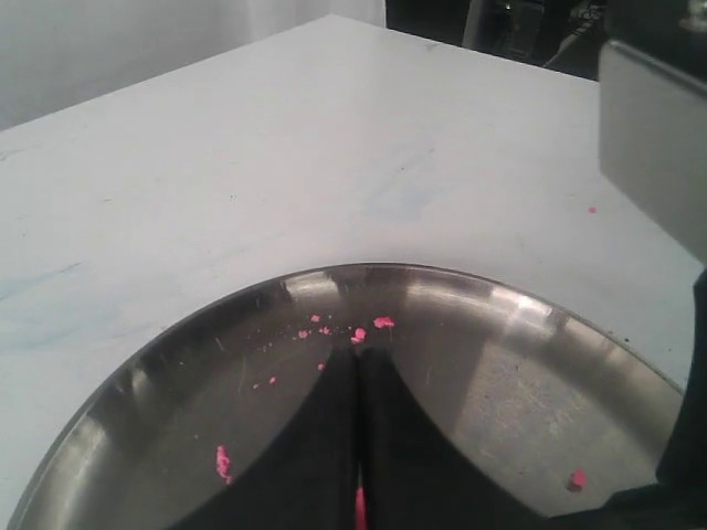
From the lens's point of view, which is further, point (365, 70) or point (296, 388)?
point (365, 70)

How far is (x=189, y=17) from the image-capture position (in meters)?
0.560

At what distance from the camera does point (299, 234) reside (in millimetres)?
328

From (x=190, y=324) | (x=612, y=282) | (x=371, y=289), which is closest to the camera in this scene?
(x=190, y=324)

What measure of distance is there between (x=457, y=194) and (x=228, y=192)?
0.512ft

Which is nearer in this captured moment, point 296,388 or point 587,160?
point 296,388

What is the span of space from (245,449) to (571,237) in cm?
23.6

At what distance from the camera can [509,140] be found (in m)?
0.447

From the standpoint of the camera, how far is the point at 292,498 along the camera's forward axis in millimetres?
64

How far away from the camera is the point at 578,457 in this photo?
220 millimetres

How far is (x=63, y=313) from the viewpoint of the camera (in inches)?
10.44

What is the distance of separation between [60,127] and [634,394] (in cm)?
41.5

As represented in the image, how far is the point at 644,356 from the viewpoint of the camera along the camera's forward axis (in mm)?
265

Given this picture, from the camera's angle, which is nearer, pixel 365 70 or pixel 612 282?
pixel 612 282

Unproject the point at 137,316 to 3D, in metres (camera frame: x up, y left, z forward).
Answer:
(-0.037, 0.105, 0.267)

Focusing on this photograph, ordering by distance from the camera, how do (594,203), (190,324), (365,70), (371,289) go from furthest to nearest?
(365,70)
(594,203)
(371,289)
(190,324)

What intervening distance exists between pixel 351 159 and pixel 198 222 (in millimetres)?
130

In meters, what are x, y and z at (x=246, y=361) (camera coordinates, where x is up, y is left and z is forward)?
(-0.054, 0.047, 0.244)

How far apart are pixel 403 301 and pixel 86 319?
154 mm

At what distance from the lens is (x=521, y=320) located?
10.33 inches

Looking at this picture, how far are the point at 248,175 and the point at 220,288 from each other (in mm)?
117

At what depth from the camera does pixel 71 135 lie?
407mm

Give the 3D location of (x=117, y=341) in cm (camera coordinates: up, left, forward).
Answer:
(-4.7, 10.9, 25.4)
